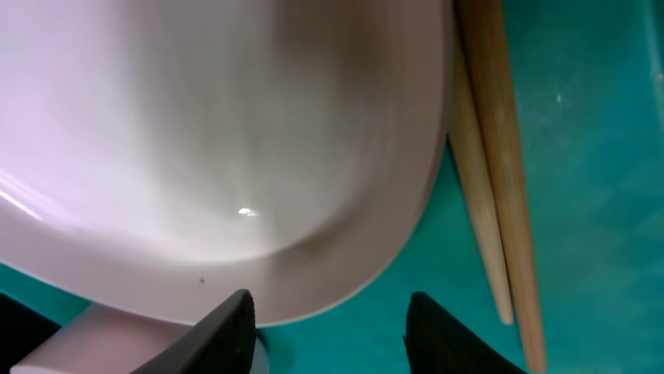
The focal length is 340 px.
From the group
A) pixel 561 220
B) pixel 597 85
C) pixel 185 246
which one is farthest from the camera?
pixel 185 246

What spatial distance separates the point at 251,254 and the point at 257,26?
0.264ft

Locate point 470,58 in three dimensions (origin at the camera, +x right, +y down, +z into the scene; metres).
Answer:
(0.031, -0.028, 0.074)

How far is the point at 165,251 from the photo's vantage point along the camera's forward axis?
0.451ft

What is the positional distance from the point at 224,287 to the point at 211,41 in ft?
0.30

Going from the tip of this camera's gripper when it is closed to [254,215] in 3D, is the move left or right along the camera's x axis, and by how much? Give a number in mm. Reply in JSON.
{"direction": "left", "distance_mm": 26}

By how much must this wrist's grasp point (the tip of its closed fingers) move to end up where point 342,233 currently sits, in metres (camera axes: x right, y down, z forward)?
(0.005, -0.020, 0.011)

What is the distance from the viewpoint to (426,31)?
2.73 inches

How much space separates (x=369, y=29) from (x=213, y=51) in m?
0.04

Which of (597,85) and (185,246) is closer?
(597,85)

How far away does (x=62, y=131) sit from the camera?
112mm

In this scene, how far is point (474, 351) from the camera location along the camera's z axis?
6.1 centimetres

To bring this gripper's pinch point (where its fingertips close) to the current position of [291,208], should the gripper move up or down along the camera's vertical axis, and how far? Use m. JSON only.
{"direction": "up", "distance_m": 0.027}

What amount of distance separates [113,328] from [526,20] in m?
0.18

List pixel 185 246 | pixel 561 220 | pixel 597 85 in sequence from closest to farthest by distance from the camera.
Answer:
1. pixel 597 85
2. pixel 561 220
3. pixel 185 246

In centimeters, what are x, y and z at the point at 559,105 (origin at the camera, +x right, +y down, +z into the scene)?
(5.2, -1.8, 7.6)

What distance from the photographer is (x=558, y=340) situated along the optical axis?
0.432 feet

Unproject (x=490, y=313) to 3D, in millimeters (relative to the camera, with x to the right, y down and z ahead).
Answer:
(62, 49, 129)

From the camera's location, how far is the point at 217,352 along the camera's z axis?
2.64 inches

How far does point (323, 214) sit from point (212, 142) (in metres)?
0.04

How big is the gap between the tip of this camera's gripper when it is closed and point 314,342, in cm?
9.2

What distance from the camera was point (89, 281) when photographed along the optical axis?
13.8 cm

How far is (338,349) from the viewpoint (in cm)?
17.3

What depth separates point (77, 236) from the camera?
0.460ft

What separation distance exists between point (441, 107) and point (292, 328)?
0.449 ft

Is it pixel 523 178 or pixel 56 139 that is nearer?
pixel 523 178

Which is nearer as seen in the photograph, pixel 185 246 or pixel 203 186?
pixel 203 186
